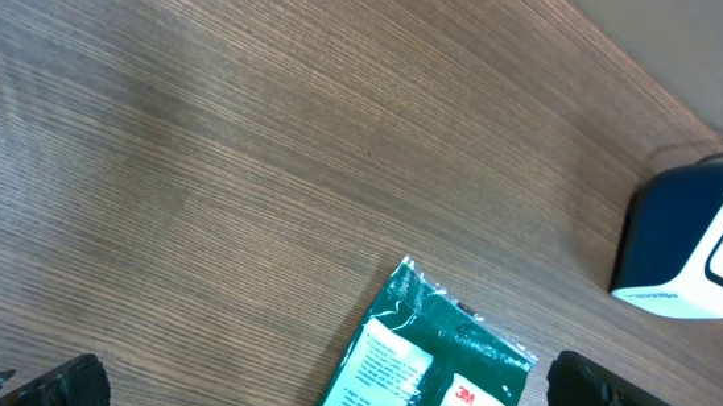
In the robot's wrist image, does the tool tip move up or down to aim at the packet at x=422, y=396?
Down
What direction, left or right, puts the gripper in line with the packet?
Right
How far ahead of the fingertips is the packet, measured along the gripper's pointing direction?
12.7cm
